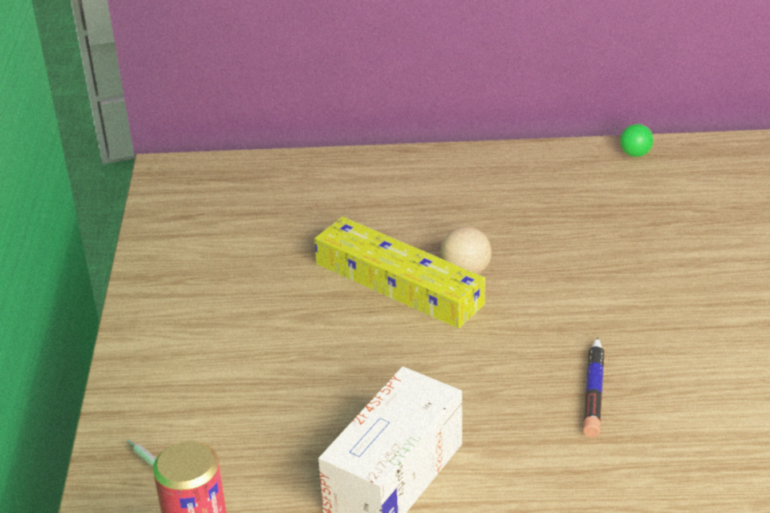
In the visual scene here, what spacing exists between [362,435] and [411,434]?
0.04 meters

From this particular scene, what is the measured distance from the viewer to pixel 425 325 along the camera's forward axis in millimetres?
1448

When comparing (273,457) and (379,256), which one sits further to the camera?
(379,256)

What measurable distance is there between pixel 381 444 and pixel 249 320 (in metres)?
0.30

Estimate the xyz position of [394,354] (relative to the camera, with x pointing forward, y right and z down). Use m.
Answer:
(1.414, 0.009, 0.100)

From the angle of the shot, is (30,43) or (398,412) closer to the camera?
(398,412)

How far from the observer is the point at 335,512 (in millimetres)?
1239

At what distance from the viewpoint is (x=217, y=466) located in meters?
1.12

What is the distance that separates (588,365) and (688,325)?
13.3cm

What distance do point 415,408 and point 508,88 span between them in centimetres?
59.5

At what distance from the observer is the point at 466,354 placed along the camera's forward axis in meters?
1.41

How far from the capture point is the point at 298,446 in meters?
1.32

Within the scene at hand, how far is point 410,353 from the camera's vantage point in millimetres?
1415

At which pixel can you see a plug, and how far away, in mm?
[143,453], 1304 mm

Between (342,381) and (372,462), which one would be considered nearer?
(372,462)

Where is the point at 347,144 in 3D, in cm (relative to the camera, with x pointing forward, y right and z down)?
(176.5, -4.7, -14.2)

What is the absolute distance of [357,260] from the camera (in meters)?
1.49

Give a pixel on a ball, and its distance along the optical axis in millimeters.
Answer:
(636,140), 1654 millimeters

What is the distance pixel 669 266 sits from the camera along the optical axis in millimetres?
1512
